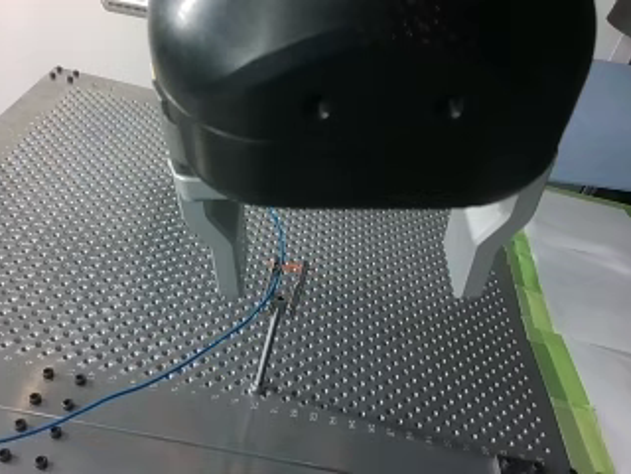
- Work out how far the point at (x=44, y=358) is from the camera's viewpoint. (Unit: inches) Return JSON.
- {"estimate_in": 22.6}
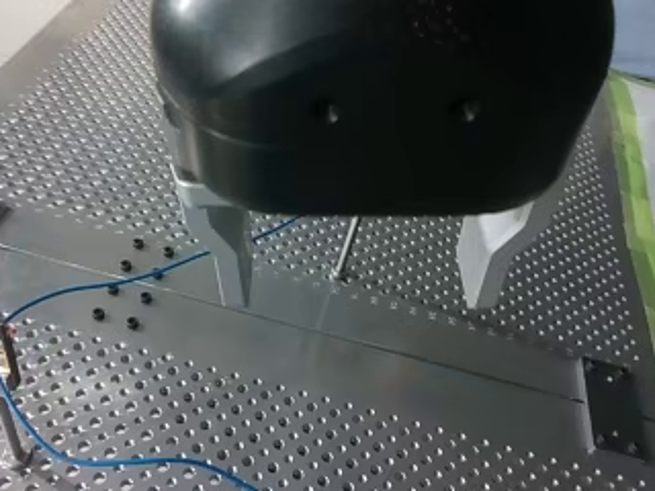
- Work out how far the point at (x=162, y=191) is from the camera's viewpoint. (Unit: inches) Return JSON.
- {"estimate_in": 25.9}
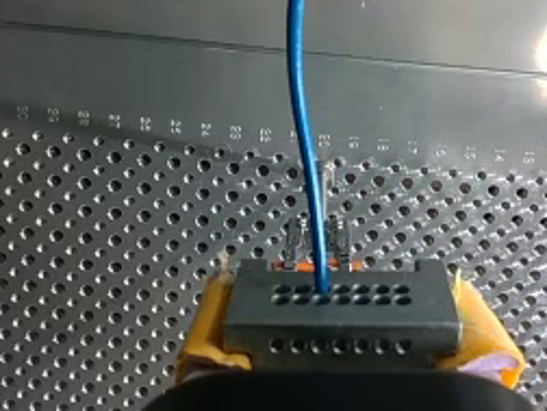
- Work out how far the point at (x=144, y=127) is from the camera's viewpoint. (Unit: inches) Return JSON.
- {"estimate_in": 17.6}
